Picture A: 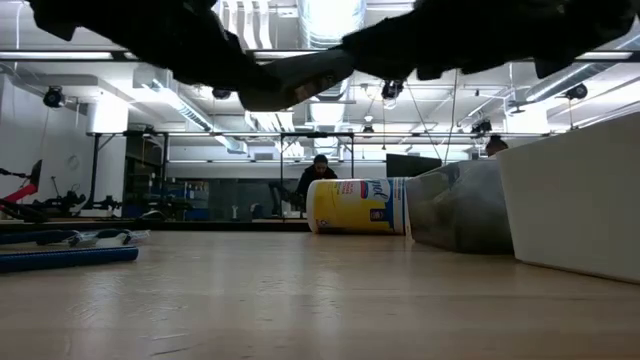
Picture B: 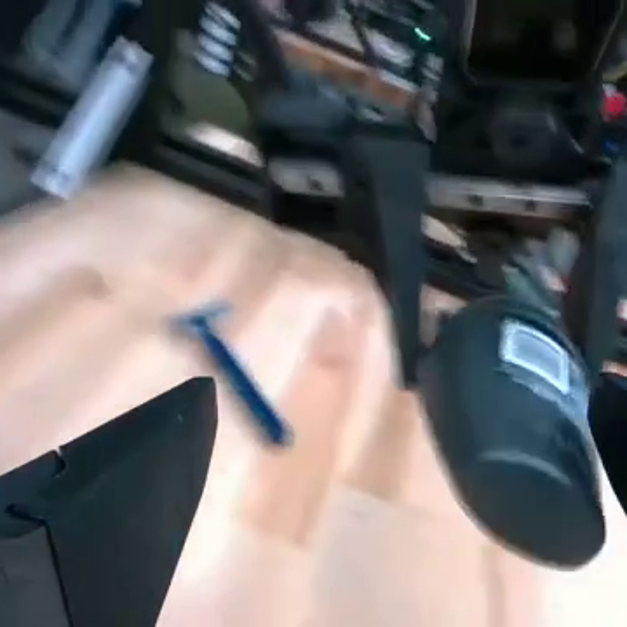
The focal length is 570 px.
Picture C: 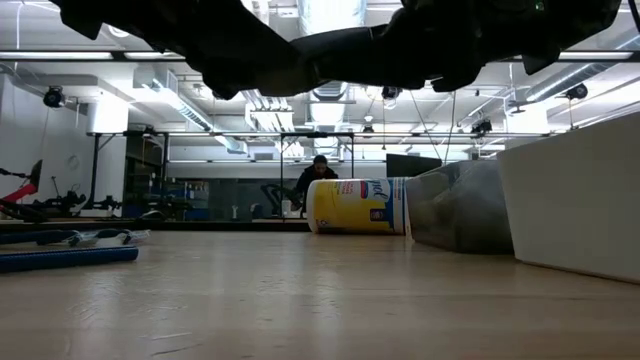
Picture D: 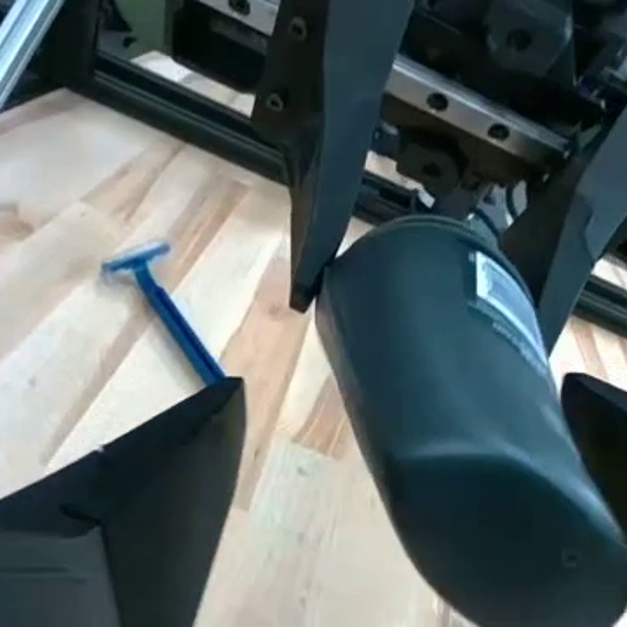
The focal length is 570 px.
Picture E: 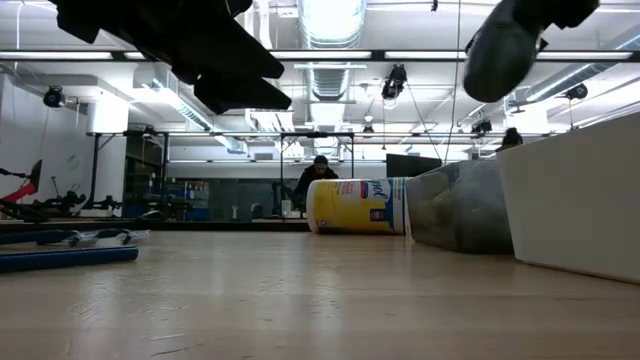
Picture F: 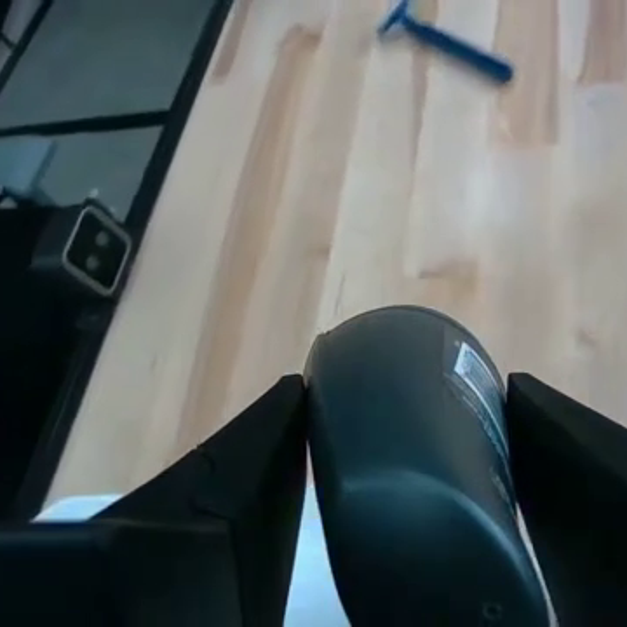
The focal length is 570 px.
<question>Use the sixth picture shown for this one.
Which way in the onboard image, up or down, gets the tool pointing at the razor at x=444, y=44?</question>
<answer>up</answer>
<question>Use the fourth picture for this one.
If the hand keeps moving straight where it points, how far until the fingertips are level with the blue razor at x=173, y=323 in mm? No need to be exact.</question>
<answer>204</answer>
